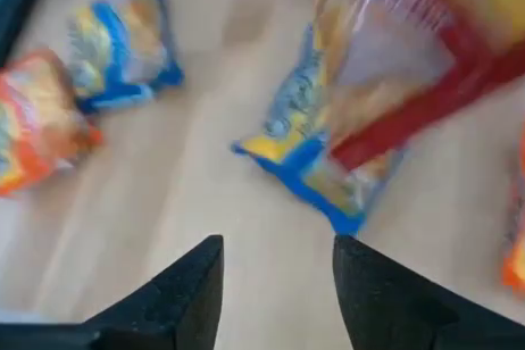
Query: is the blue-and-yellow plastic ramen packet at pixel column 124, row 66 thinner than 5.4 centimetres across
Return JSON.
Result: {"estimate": false}
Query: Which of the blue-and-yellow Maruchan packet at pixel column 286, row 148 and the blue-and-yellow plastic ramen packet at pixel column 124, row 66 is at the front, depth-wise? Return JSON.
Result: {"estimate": "blue-and-yellow Maruchan packet"}
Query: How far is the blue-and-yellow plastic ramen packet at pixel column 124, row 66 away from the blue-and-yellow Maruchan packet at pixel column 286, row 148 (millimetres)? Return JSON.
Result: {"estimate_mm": 190}
